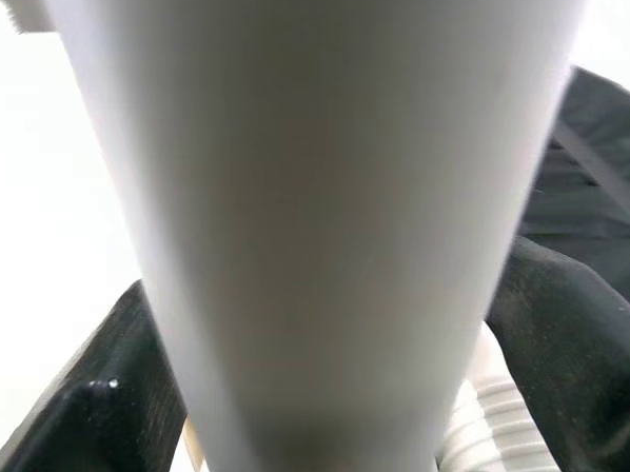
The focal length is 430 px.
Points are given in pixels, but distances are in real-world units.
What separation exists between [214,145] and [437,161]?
0.088 feet

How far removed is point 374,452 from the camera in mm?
66

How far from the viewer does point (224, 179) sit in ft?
0.173

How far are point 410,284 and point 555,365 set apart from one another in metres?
0.026

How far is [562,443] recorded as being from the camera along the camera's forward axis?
65 millimetres

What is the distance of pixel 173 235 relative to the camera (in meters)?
0.061

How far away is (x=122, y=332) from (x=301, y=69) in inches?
1.87

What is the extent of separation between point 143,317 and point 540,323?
6.3 cm

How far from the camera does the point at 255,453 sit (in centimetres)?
6.8

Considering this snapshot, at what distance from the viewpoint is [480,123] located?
51 mm

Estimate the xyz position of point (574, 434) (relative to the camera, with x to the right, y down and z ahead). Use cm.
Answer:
(3.8, 2.9, 6.2)

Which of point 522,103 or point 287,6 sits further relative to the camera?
point 522,103

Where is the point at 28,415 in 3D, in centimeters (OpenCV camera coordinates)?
(-3.8, 2.4, 5.6)

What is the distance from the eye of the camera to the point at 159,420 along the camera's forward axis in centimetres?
6.4

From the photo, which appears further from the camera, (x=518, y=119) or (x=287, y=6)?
(x=518, y=119)

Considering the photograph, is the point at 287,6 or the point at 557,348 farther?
the point at 557,348

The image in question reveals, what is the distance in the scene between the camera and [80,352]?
2.48 inches

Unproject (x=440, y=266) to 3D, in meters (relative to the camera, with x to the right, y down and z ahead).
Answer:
(0.017, 0.004, 0.059)

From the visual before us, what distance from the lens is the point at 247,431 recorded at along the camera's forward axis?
6.7 cm

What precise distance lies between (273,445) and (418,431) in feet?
0.079

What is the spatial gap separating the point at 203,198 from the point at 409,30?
0.031 metres
